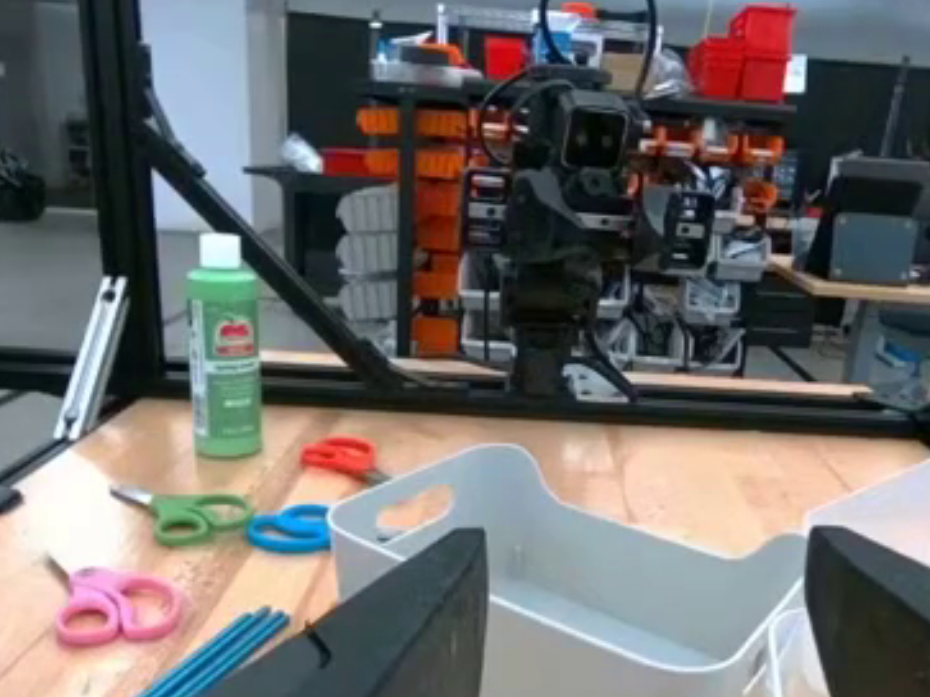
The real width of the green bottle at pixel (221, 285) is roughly 0.046 m.
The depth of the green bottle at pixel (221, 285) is 0.587 m.
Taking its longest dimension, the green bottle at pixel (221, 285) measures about 0.162 m.
